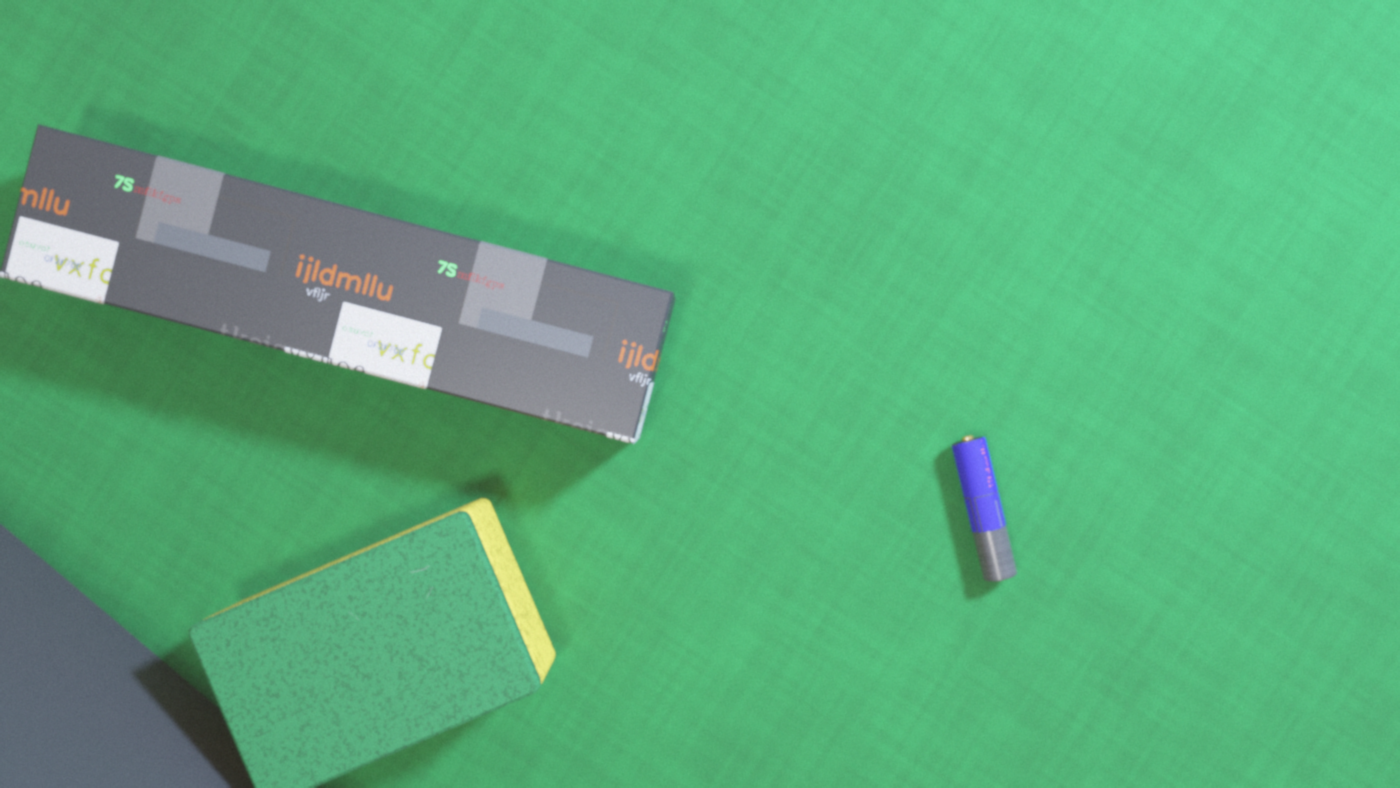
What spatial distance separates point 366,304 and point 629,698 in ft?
0.48

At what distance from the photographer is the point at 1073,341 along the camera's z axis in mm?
376

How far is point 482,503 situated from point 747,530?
0.272 feet

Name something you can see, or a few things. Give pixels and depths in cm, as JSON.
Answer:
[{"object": "battery", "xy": [984, 508], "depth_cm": 36.6}]

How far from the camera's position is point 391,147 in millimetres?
374

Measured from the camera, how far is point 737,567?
37.7 centimetres

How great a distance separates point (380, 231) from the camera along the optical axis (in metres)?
0.34

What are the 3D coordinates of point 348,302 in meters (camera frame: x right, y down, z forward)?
(-0.101, -0.026, 0.341)

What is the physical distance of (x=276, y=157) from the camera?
0.37 metres

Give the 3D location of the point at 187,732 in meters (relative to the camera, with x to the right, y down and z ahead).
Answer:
(-0.152, 0.100, 0.353)

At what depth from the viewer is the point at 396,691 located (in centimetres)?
33.7

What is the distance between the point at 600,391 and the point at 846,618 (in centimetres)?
11.0

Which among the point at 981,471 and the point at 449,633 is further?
the point at 981,471

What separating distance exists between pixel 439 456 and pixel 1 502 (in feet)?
0.46

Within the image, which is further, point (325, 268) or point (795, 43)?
point (795, 43)

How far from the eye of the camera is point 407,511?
14.81 inches

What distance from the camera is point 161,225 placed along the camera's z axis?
340mm
